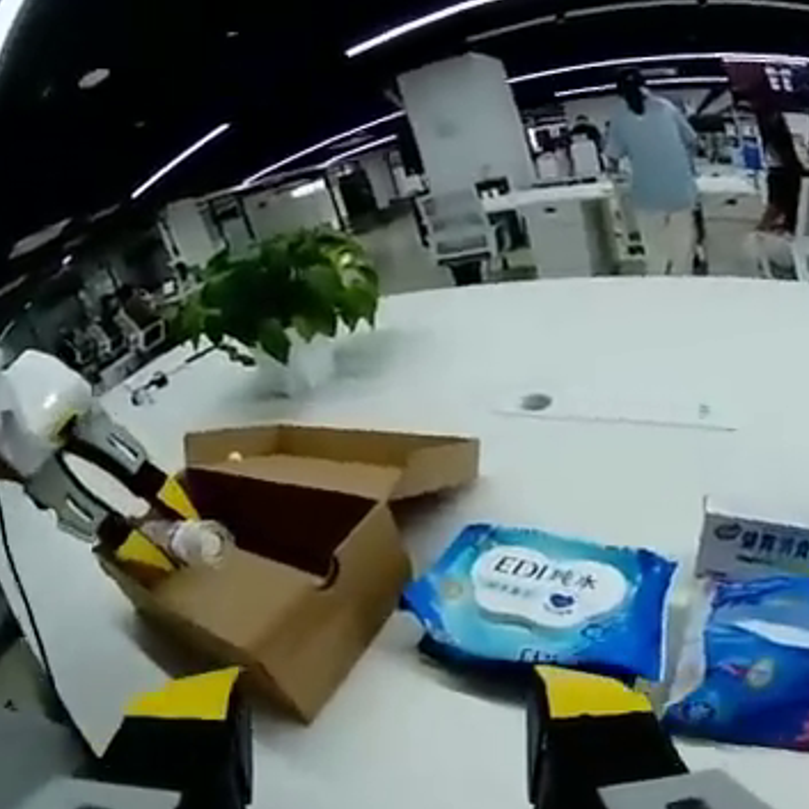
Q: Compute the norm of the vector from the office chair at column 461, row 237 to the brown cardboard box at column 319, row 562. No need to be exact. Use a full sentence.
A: The Euclidean distance from the office chair at column 461, row 237 to the brown cardboard box at column 319, row 562 measures 321 centimetres.
